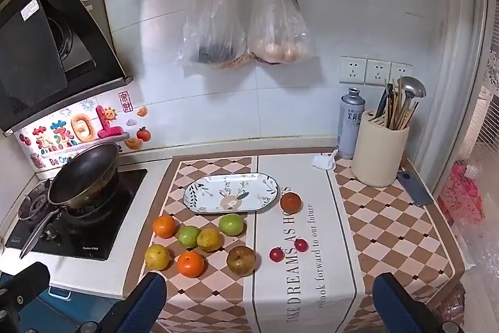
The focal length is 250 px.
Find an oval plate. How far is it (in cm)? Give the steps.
Position in the image: (236, 192)
Edge pixels: (183, 195), (278, 191)
Size in the image = √((278 - 183)² + (195 - 191)²) = 95 px
Actual size ≈ 28.5 cm
Depth = focal length × actual size / size in the image = 250 × 28.5 / 95 = 75.0 cm
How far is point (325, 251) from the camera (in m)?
0.588
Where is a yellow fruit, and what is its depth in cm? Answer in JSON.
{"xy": [158, 257], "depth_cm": 53.8}
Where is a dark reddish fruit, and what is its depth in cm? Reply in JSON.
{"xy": [301, 245], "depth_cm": 58.7}
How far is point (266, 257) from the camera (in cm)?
58.5
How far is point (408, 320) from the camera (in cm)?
7.5
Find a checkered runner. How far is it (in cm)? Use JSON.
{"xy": [397, 239], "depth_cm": 59.0}
